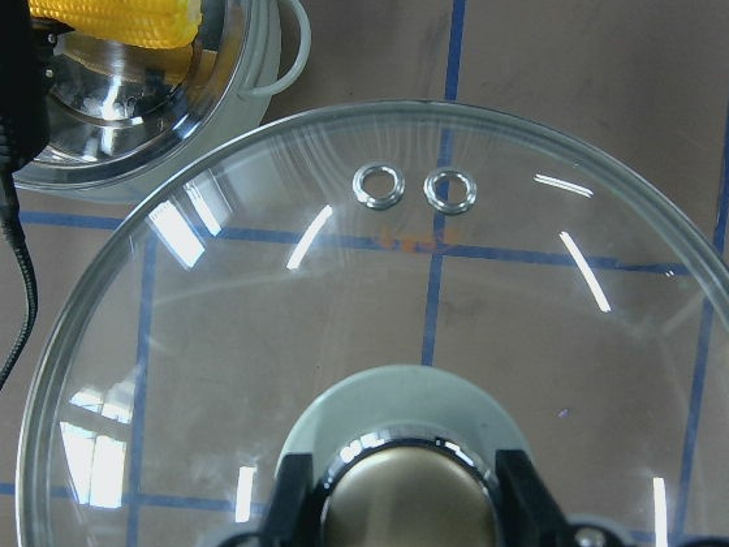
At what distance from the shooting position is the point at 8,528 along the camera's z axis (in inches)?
20.88

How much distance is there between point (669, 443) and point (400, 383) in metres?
0.381

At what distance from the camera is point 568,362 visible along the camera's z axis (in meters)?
0.498

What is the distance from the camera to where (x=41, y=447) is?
0.658ft

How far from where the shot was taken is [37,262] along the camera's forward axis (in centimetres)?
50.6

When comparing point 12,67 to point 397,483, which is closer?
point 397,483

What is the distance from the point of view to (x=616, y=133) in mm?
498

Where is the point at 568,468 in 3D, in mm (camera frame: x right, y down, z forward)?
(172, 164, 513)

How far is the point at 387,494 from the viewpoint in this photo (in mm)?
131

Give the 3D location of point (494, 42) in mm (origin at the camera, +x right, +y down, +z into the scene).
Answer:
(106, -190, 490)

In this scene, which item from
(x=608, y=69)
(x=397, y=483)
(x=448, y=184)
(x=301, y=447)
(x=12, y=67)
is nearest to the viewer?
(x=397, y=483)

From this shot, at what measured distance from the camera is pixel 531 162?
8.26 inches

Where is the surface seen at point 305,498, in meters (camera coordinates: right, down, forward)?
(-0.013, 0.049, 0.132)

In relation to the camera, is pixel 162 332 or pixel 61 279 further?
pixel 61 279

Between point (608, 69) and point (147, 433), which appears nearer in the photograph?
point (147, 433)

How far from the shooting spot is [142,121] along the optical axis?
441 mm

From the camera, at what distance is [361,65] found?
491 millimetres

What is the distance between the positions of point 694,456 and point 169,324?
1.247 feet

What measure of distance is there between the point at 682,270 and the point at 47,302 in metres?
0.487

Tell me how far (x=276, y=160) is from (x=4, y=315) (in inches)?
16.21

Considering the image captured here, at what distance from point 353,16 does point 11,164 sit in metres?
0.299

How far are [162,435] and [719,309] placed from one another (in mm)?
201

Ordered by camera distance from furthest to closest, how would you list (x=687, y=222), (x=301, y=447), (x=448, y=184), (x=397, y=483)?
(x=448, y=184)
(x=687, y=222)
(x=301, y=447)
(x=397, y=483)
